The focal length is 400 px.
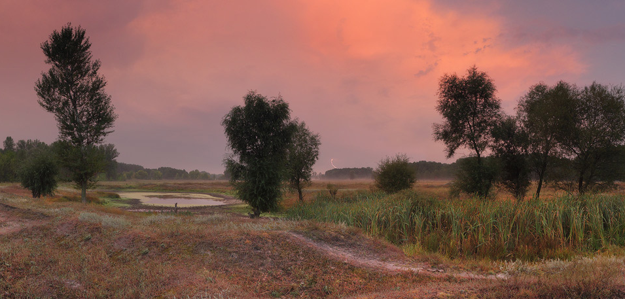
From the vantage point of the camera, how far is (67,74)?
131 ft

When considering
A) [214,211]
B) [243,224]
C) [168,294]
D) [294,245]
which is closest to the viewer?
[168,294]

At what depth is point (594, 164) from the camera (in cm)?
2758

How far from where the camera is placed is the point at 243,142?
29655 mm

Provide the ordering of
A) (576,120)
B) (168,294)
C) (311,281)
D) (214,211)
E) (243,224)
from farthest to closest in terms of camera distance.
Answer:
(214,211)
(576,120)
(243,224)
(311,281)
(168,294)

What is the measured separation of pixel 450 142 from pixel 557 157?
847 centimetres

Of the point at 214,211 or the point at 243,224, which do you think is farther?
the point at 214,211

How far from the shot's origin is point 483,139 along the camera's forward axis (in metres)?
32.3

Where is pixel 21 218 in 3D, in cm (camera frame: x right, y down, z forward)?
(-1547, 369, 2382)

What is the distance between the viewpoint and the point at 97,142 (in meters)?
40.6

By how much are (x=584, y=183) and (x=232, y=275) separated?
1139 inches

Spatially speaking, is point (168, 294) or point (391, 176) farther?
point (391, 176)

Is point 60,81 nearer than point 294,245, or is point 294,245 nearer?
point 294,245

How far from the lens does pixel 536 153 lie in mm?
31038

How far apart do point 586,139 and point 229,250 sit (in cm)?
2709

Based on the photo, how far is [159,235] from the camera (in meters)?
14.8

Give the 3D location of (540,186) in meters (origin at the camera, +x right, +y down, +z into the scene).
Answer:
(18.62, 3.00, 30.43)

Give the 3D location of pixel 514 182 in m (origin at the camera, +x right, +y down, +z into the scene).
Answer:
(17.59, 2.91, 32.61)

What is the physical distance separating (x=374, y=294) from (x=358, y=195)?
1159 inches

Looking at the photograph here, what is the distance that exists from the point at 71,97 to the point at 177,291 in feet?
123

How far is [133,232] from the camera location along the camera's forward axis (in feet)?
50.4

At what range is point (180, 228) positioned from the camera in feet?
54.5

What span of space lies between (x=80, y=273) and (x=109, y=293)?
2.36 meters
